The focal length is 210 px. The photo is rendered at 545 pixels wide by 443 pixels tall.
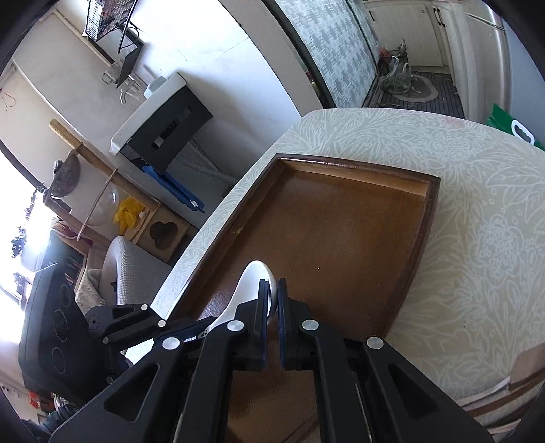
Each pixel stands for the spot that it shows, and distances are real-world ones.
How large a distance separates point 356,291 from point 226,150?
3.259 ft

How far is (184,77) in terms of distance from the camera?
574 millimetres

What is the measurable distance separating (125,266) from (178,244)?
57.0 centimetres

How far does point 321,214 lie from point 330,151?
98mm

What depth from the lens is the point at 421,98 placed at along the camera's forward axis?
0.89m

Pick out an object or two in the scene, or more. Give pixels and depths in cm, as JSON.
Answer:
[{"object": "tray", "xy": [358, 239], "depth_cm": 15.0}, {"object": "black cabinet", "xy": [164, 126], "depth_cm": 63.3}]

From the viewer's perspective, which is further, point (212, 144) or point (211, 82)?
point (212, 144)

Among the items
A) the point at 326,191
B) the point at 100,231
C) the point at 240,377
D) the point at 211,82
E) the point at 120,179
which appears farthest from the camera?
the point at 100,231

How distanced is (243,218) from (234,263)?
0.154 ft

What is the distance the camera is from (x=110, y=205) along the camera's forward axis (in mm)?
920

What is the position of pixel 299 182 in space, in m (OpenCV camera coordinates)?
(0.029, -0.049, 0.212)

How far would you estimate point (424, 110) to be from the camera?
843 mm

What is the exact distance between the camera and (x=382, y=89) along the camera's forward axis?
1066 millimetres

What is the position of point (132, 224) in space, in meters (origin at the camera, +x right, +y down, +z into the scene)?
(-0.812, -0.031, 1.021)

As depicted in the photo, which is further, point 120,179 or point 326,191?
point 120,179

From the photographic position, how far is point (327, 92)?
67.9 centimetres

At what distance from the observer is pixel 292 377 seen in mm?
121

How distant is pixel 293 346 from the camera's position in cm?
7.2
